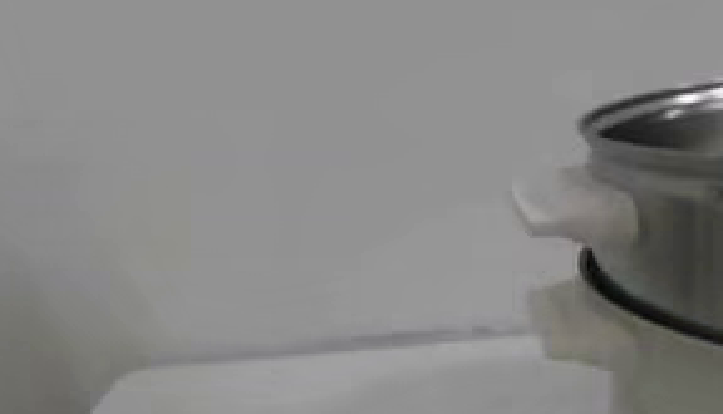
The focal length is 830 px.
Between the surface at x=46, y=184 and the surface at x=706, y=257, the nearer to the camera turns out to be the surface at x=706, y=257.
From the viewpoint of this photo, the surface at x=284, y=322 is twenty-nine inches away.
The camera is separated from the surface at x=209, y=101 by twenty-eight inches.
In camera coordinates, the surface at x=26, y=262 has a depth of thirty inches.
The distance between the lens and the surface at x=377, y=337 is twenty-nine inches.
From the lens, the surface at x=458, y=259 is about twenty-eight inches away.
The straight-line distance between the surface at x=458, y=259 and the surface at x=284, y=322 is seven inches.
